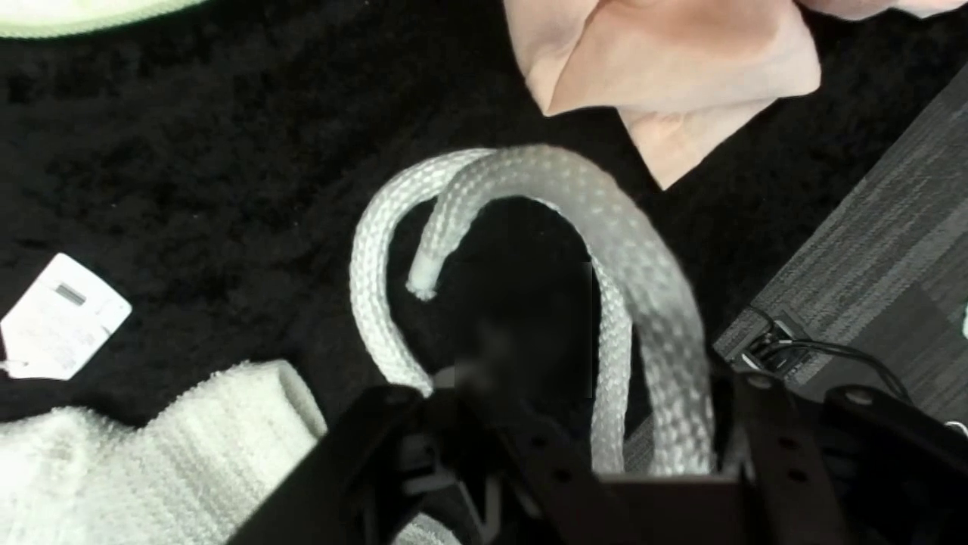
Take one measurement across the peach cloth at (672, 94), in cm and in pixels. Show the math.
True size ≈ 9.5 cm
Edges: (532, 94), (804, 94)
Apparent size = 804 − 532 = 272 px
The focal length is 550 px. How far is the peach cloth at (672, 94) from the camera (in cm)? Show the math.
Distance = focal length × true size / apparent size = 550 × 9.5 / 272 = 19.2 cm
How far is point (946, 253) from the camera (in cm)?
125.0
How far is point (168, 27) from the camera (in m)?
0.19
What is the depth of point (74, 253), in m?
0.21
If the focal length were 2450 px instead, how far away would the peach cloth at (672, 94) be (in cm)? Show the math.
Distance = focal length × true size / apparent size = 2450 × 9.5 / 272 = 85.6 cm
